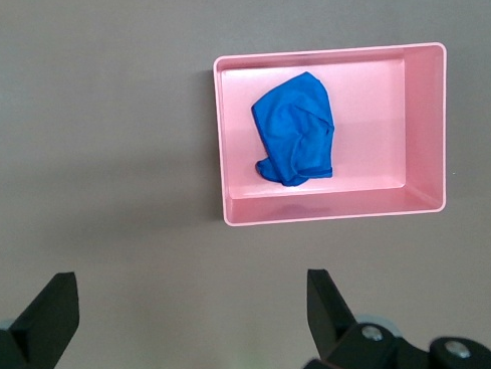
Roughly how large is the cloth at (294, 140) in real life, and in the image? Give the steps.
True size ≈ 16.6 cm
Edge pixels: (290, 80), (297, 184)
Size in pixels = √((297 - 290)² + (184 - 80)²) = 104 px
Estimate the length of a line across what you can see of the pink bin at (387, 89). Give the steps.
True size ≈ 32.7 cm
Edge pixels: (219, 141), (443, 127)
Size in pixels = √((443 - 219)² + (141 - 127)²) = 224 px
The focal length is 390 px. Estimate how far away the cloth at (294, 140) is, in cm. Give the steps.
Depth = focal length × true size / size in pixels = 390 × 16.6 / 104 = 62.3 cm
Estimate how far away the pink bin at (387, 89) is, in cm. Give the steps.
Depth = focal length × true size / size in pixels = 390 × 32.7 / 224 = 56.9 cm
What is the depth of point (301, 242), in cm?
66.0
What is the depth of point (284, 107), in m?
0.61
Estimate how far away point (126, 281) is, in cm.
66.9
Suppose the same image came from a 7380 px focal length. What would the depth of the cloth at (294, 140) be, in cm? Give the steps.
Depth = focal length × true size / size in pixels = 7380 × 16.6 / 104 = 1178.0 cm
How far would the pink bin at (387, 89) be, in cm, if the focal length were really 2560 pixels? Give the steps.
Depth = focal length × true size / size in pixels = 2560 × 32.7 / 224 = 373.7 cm
